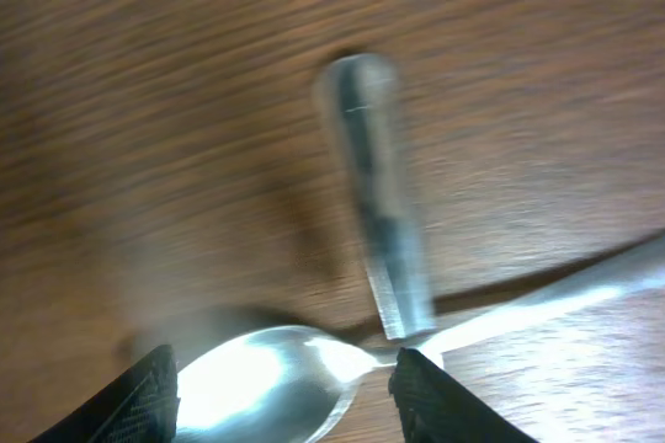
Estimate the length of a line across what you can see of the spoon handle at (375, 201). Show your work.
Actual size ≈ 8.1 cm
Edge pixels: (353, 55), (397, 337)
Size in the image = √((397 - 353)² + (337 - 55)²) = 285 px
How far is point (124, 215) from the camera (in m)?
0.118
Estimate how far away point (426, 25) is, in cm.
9.7
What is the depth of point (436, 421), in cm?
7.0
